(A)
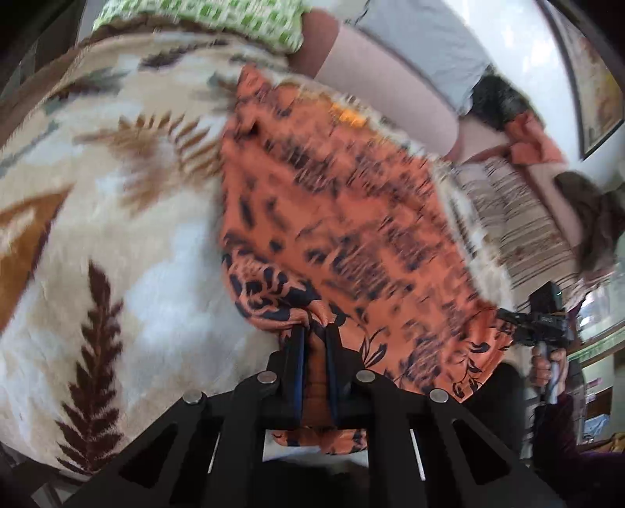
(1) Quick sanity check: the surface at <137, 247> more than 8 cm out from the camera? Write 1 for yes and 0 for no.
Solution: 1
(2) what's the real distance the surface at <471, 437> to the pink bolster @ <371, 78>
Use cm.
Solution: 78.0 cm
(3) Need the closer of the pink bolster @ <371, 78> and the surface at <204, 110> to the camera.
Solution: the surface at <204, 110>
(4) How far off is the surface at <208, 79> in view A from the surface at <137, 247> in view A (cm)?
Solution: 30.3 cm
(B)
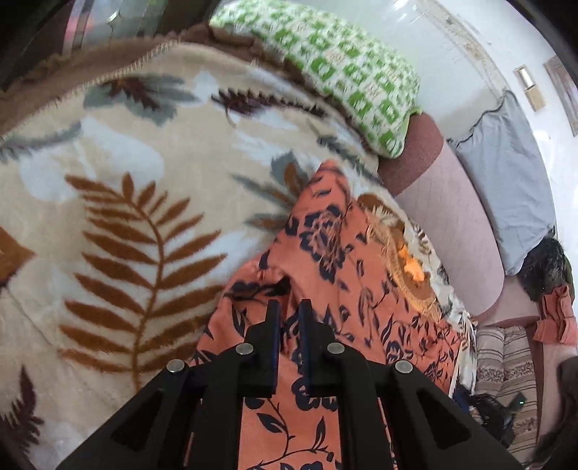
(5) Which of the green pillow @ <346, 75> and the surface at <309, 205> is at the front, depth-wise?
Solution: the surface at <309, 205>
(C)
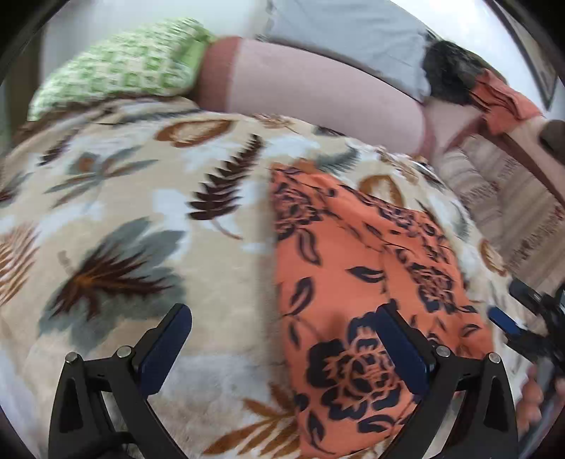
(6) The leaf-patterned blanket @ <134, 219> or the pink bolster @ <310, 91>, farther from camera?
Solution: the pink bolster
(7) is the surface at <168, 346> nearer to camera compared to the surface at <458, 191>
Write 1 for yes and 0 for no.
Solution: 1
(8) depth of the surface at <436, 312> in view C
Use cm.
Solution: 15.8 cm
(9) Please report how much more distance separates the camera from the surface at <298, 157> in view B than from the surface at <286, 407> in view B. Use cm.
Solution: 14.2 cm
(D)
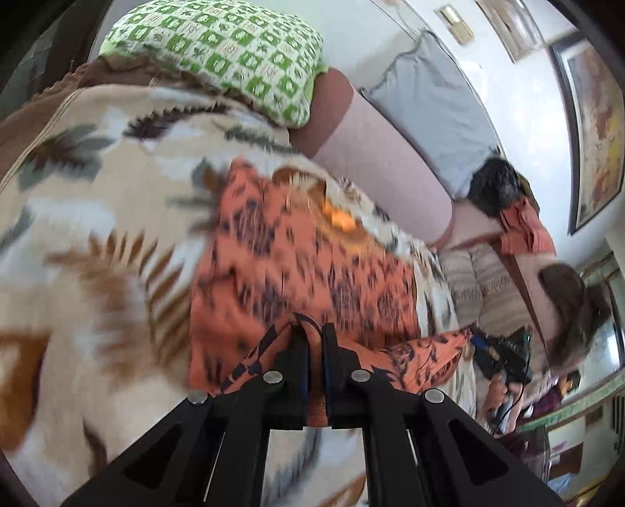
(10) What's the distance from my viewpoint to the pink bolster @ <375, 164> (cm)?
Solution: 62.2 cm
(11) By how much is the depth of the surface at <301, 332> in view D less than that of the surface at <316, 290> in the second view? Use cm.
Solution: 5.7 cm
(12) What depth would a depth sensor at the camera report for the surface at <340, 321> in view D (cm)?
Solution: 33.1 cm
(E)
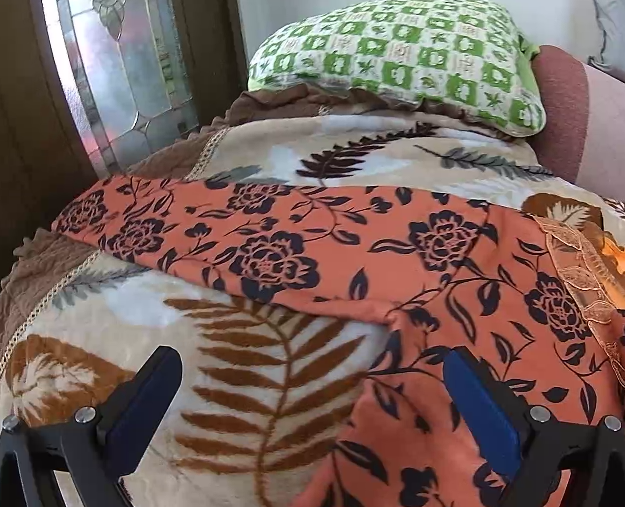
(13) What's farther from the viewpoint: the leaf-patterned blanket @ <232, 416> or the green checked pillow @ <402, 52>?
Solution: the green checked pillow
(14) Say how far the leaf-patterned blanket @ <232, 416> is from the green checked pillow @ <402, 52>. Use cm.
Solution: 48.0 cm
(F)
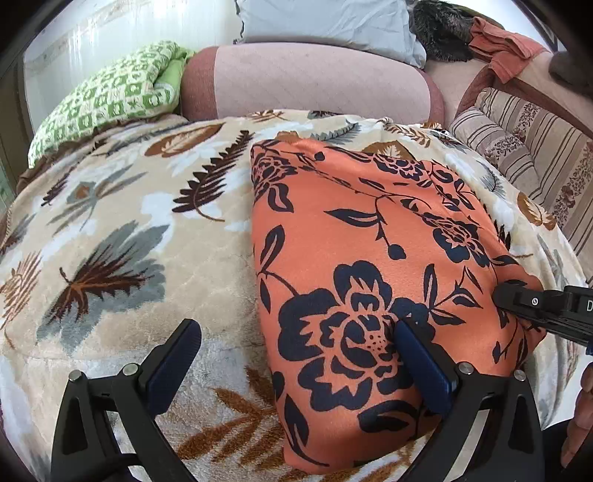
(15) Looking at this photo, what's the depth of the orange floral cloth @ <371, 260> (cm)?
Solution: 11.5 cm
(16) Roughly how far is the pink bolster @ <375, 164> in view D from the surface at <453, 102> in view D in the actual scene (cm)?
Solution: 41.9 cm
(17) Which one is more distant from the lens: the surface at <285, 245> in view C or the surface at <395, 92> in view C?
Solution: the surface at <395, 92> in view C
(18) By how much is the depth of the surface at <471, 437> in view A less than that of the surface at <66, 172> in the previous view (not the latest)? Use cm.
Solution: 49.6 cm
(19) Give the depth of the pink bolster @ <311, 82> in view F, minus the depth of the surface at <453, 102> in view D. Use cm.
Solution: -12.8 cm
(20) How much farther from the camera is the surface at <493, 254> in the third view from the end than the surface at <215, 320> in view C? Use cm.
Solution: 71.4 cm
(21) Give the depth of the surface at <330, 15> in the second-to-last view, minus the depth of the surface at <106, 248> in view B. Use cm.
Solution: 33.1 cm
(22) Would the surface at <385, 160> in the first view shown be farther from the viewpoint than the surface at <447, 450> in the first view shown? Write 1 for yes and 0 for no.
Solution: 1
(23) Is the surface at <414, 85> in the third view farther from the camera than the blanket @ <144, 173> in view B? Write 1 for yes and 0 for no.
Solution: 1
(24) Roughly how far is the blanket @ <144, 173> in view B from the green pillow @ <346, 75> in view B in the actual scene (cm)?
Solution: 37.4 cm
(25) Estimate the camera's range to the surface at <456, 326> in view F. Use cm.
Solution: 9.8 cm
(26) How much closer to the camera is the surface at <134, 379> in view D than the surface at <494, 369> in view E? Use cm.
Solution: 2.7 cm
